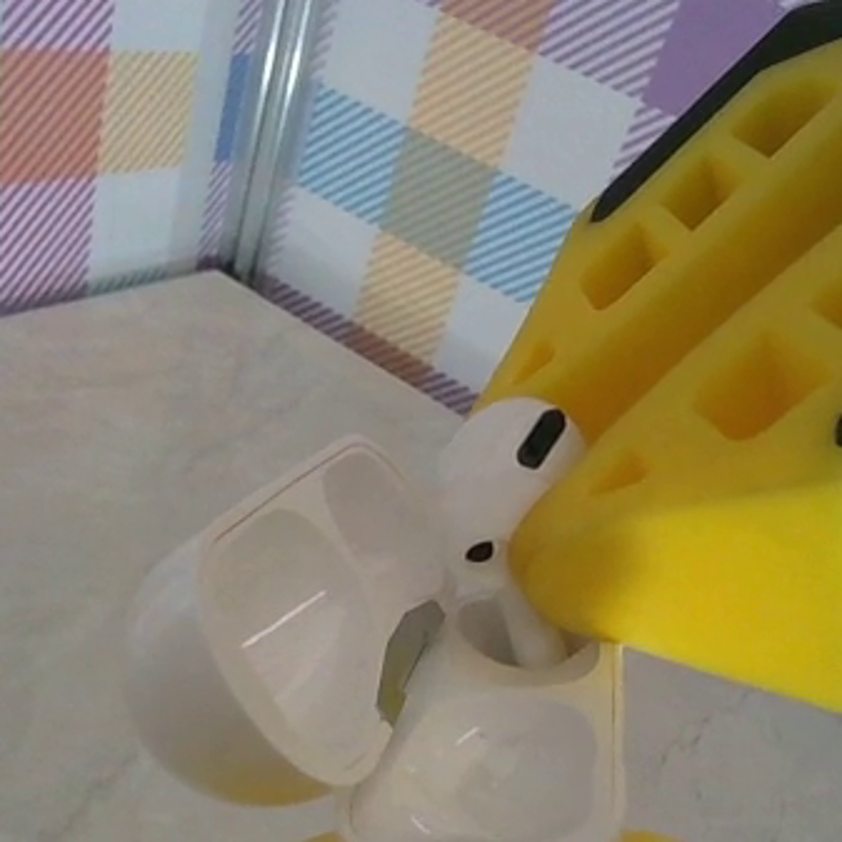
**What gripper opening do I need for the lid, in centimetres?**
2.1 cm

